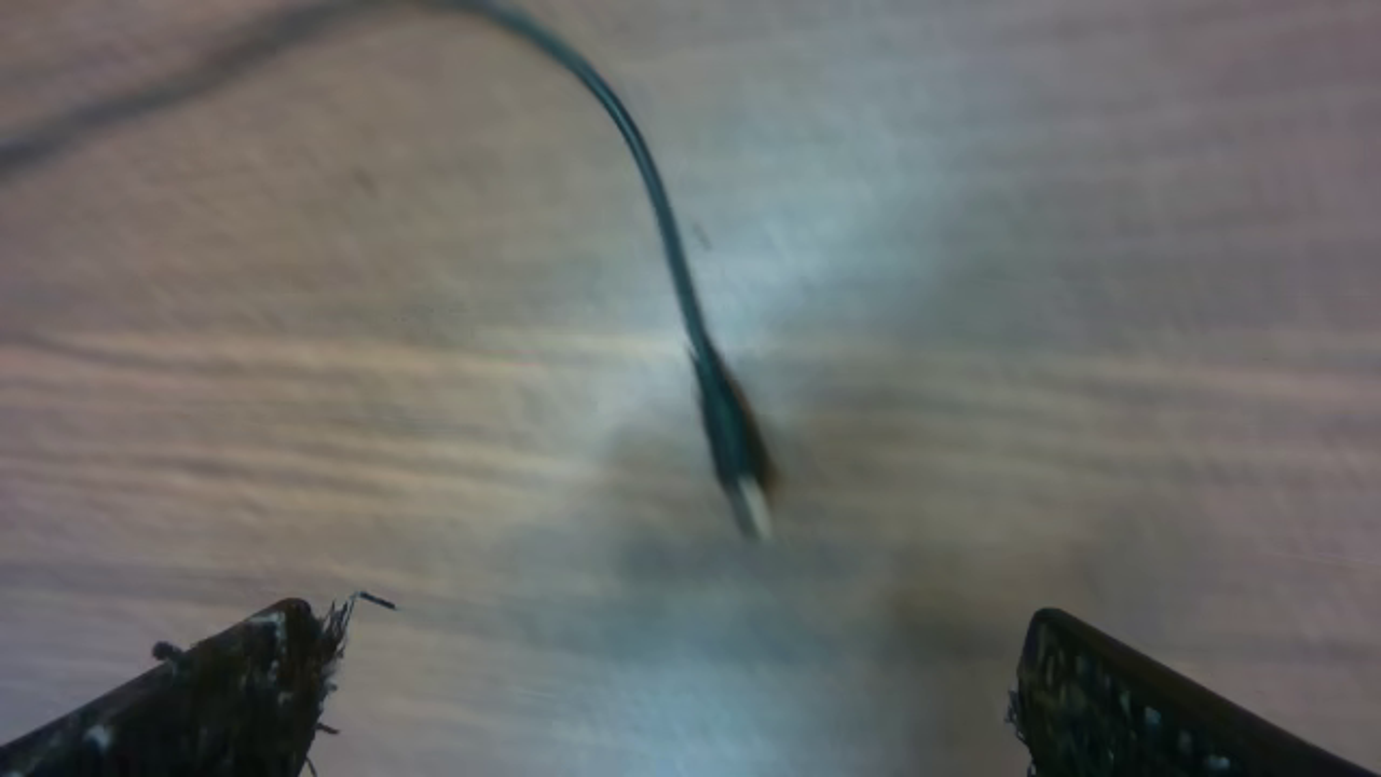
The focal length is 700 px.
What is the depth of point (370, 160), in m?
0.197
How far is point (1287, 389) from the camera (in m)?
0.165
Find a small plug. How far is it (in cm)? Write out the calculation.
Position in the image: (730, 430)
Edges: (713, 352), (760, 538)
Size in the image = √((760 − 713)² + (538 − 352)²) = 192 px
Actual size ≈ 5.1 cm
Depth = focal length × actual size / size in the image = 700 × 5.1 / 192 = 18.6 cm
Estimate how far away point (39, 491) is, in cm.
22.0
